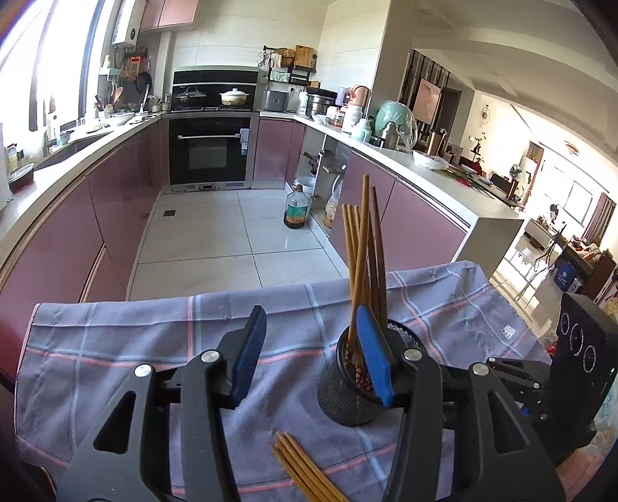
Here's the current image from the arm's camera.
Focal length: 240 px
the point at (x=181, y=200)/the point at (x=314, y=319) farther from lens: The point at (x=181, y=200).
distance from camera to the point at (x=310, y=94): 1.69 meters.
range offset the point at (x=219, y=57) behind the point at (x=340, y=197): 0.29 meters.
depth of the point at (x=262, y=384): 0.22 meters.
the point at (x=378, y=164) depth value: 1.04 meters.
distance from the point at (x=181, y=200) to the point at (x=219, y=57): 1.55 meters.
